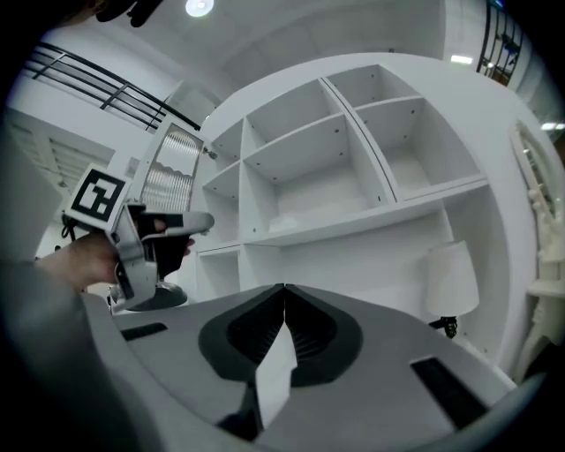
Is the gap between the camera and the spot at (308, 271) smaller than 900 mm?
yes
Is the camera closer to the spot at (171, 162) than to the spot at (211, 199)?
yes
Looking at this photo, what's the depth of the spot at (380, 148)? I need it in mm.
452 mm
Depth-wise, the spot at (297, 159) or the spot at (184, 234): which comes first?
the spot at (184, 234)
